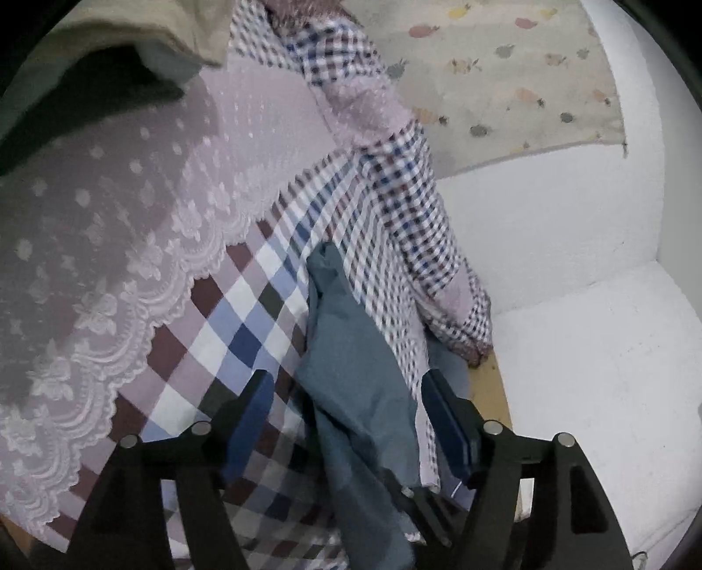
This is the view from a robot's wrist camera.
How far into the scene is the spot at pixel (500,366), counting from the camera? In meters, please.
The distance from the camera to the spot at pixel (500,366) is 1.483 meters.
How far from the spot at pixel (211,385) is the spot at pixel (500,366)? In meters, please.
A string stretched from the spot at pixel (500,366) to the spot at pixel (211,385) would measure 1.740 meters.
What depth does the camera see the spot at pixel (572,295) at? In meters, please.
From where the picture was taken, the spot at pixel (572,295) is about 1.501 meters away.
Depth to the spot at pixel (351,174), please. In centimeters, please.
From the lens, the spot at pixel (351,174) is about 67.2 centimeters away.
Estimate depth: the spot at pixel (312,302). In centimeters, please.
From the viewpoint of this photo, the spot at pixel (312,302) is 27.6 centimeters away.
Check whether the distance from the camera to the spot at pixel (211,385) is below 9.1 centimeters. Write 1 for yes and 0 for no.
0
